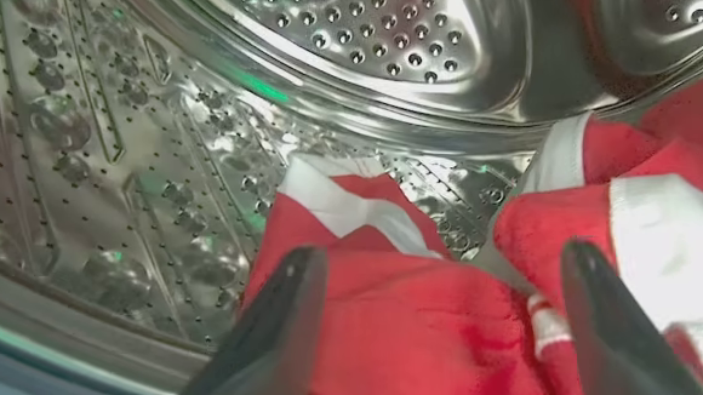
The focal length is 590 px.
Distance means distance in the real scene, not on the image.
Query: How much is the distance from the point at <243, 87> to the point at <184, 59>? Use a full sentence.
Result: The actual distance between the point at <243, 87> and the point at <184, 59> is close to 3.7 cm.
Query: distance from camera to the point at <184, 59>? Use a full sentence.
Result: Seen from the camera, the point at <184, 59> lies at a depth of 37.4 cm.
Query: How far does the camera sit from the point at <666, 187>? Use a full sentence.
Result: The point at <666, 187> lies at roughly 15.7 cm from the camera.
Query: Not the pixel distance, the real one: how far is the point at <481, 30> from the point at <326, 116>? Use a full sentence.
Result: As the crow flies, the point at <481, 30> to the point at <326, 116> is 11.7 cm.
